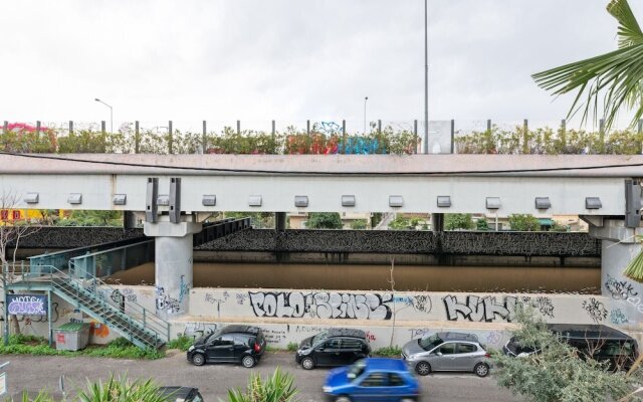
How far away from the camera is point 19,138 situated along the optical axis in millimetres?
18188

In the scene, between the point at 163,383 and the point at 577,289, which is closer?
the point at 163,383

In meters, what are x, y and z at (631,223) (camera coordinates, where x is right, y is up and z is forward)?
(12.24, -0.89, 15.82)

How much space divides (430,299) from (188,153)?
39.8 feet

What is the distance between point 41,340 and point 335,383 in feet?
40.3

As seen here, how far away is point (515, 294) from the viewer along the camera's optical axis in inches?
627

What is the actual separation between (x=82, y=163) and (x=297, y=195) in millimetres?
9530

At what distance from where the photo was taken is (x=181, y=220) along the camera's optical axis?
1719 centimetres

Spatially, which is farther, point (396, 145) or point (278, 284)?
point (278, 284)

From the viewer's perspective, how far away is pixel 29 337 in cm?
1593

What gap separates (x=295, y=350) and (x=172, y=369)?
4.45 meters

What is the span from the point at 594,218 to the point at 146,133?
20123mm

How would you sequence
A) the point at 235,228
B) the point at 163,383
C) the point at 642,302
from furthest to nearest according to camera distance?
the point at 235,228 → the point at 642,302 → the point at 163,383

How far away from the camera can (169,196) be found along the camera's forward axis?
16.9m

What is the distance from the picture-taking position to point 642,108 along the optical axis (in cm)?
390

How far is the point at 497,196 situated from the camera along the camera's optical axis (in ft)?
54.7

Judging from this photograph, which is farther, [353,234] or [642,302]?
[353,234]

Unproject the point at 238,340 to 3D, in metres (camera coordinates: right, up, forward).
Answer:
(-2.90, -4.87, 14.03)

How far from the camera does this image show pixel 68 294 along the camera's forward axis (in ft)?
49.5

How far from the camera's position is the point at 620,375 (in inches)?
295

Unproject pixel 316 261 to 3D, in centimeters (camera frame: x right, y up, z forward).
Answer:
(-42, -570, 3759)

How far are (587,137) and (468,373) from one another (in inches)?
437

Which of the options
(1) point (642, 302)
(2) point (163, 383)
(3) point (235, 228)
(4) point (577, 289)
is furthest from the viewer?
(3) point (235, 228)
